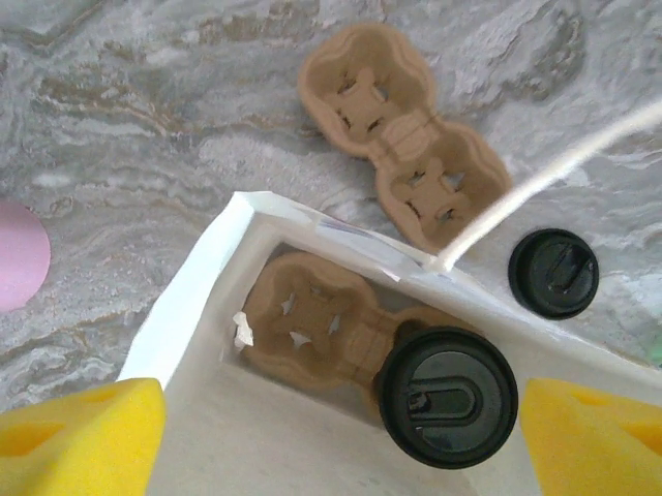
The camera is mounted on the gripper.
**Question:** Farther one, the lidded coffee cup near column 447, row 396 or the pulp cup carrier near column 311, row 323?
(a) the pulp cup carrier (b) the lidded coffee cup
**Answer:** (a) the pulp cup carrier

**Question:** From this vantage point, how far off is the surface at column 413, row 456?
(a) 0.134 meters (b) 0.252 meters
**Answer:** (b) 0.252 meters

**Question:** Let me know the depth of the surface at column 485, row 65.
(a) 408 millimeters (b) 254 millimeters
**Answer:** (a) 408 millimeters

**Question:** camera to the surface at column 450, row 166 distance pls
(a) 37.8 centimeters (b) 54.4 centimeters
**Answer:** (a) 37.8 centimeters

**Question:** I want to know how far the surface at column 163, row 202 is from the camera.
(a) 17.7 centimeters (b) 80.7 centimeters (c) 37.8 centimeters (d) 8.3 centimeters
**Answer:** (c) 37.8 centimeters

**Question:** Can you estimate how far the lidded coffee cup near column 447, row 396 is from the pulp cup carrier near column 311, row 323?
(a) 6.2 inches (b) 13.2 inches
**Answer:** (a) 6.2 inches

